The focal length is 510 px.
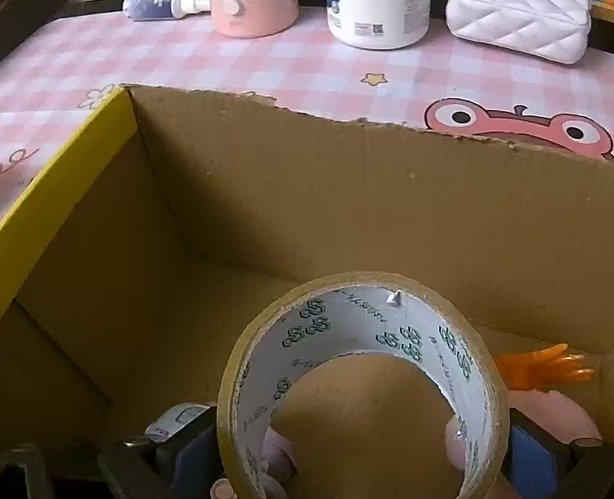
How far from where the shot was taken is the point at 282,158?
0.21m

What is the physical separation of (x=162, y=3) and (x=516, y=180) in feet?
1.56

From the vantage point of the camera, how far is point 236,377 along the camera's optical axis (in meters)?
0.12

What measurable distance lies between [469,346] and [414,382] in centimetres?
11.4

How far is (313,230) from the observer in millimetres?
232

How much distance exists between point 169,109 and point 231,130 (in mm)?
30

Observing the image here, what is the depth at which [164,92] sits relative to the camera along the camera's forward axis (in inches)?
7.90

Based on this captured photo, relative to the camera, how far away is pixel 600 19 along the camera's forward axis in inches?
16.92

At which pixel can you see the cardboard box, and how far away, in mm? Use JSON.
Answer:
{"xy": [414, 179], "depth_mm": 188}

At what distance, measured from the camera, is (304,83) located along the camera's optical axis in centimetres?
40.5

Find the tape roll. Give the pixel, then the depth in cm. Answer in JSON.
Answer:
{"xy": [361, 408], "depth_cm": 22.7}

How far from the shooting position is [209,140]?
0.21 meters

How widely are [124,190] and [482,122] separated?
0.26 meters

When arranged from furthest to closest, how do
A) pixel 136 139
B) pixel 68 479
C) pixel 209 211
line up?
pixel 209 211 > pixel 136 139 > pixel 68 479

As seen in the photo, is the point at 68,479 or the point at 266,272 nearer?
the point at 68,479

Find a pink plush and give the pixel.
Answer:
(545,422)

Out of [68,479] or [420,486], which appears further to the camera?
[420,486]

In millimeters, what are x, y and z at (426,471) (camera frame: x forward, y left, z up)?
(203, -50, -95)

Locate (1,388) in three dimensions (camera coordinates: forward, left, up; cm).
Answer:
(16.7, 11.8, -4.9)

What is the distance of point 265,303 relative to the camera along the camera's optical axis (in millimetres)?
270
